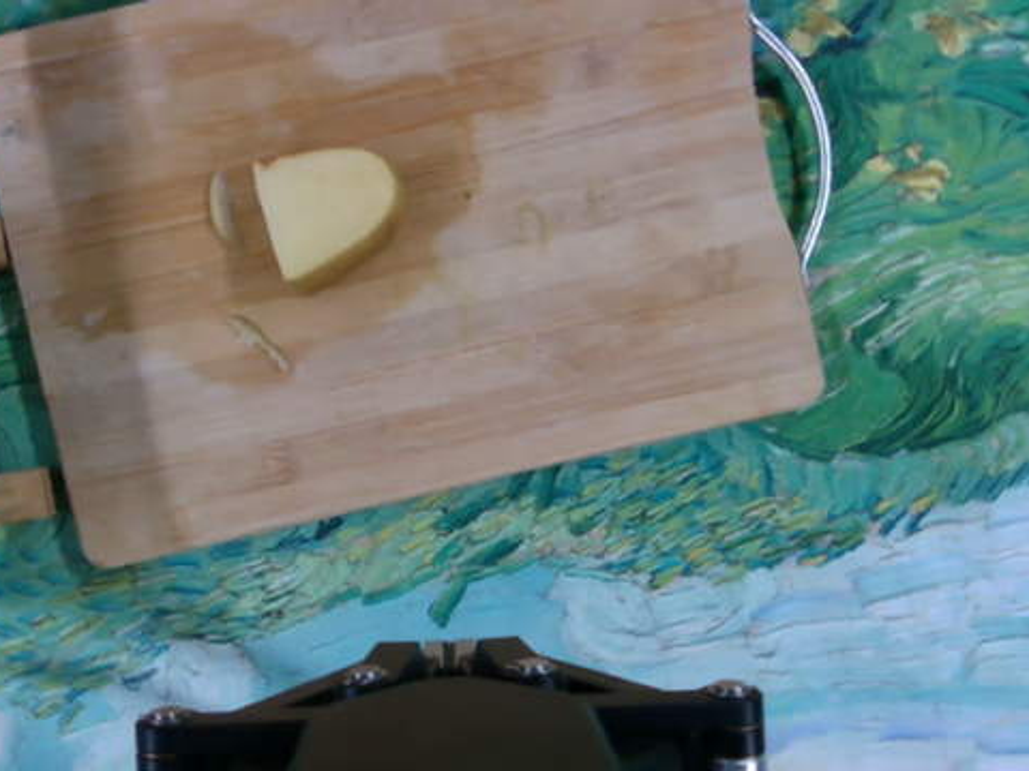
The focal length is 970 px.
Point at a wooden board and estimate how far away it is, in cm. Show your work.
Position in the image: (571, 322)
Opposite edges: (27, 307), (761, 143)
Size in the image = sqrt((761 - 27)**2 + (307 - 143)**2) = 752 px
Actual size ~ 32.6 cm
Distance from the camera = focal length * actual size / size in the image = 970 * 32.6 / 752 = 42.1 cm
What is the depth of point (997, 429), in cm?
44.1
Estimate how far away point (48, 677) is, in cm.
44.0
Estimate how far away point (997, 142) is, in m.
0.438
